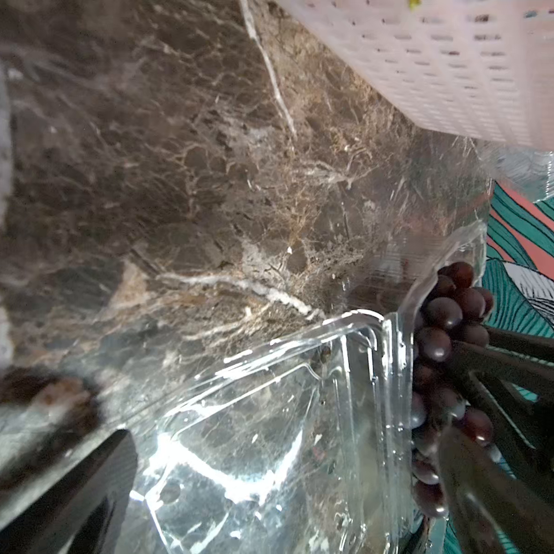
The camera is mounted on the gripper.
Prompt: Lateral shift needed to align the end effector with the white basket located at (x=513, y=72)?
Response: Should be 7.6 cm to the right.

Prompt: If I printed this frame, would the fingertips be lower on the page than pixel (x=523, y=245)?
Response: Yes.

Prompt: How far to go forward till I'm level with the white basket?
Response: 5.6 cm.

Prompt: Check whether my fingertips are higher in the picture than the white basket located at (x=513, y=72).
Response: No.

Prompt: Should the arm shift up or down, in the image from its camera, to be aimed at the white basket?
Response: It's up.

